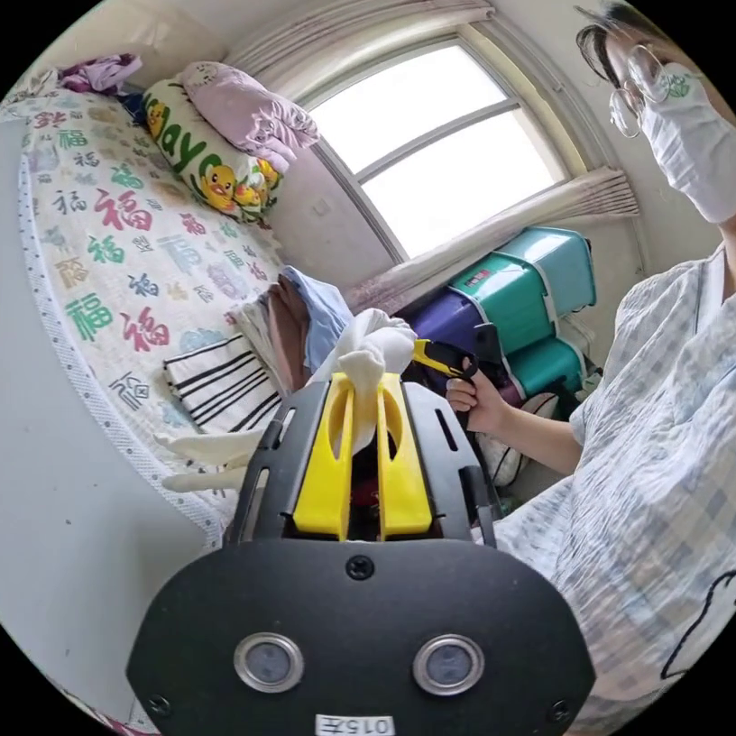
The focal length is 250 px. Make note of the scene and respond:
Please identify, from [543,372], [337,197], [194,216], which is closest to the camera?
[194,216]

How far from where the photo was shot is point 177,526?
0.836 feet

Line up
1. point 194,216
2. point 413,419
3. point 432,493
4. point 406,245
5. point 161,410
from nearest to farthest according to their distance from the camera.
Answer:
point 432,493 < point 413,419 < point 161,410 < point 194,216 < point 406,245

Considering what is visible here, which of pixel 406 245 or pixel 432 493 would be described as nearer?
pixel 432 493

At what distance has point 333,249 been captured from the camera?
1.213 meters

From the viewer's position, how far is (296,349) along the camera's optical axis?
64.6 cm

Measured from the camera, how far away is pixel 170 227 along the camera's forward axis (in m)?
0.520

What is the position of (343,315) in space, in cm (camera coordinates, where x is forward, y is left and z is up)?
(75.3, 7.4, 15.9)

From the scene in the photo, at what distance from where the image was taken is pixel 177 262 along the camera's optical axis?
1.644 ft

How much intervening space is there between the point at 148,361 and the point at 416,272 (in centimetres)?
106.3

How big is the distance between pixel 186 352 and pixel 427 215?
54.18 inches

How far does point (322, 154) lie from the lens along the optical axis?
1.012 meters

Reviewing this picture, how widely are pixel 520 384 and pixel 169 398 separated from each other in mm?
1054

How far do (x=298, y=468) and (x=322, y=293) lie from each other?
26.84 inches

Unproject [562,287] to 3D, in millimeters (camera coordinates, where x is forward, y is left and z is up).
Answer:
(759, -730, 303)

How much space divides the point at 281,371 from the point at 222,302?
252 mm

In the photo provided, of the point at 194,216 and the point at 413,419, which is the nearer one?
the point at 413,419

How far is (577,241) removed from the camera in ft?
2.262

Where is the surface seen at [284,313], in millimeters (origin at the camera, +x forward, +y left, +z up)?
(644, 222, 145)

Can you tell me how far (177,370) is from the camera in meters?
0.376

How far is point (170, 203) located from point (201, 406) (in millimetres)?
692

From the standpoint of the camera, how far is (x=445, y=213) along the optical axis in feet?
4.112

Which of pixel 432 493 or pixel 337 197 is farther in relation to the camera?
pixel 337 197
